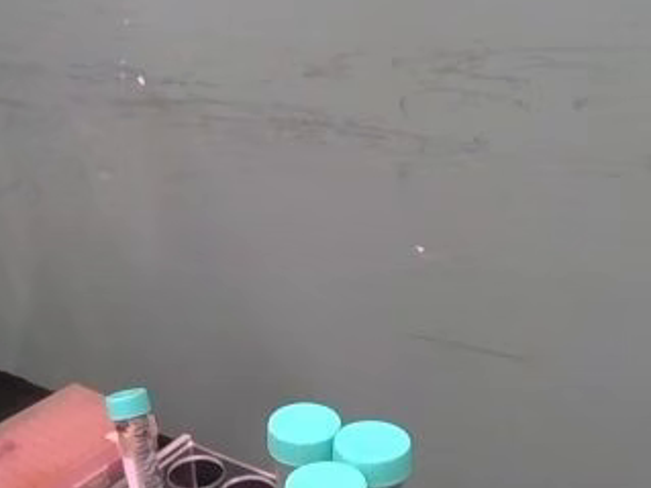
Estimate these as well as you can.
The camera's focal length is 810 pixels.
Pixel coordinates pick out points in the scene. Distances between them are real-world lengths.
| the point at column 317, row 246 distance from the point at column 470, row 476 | 26.9 cm. |
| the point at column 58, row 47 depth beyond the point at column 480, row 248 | 20.0 cm. |
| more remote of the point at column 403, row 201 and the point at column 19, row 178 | The point at column 19, row 178. |
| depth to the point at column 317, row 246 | 78.8 cm. |
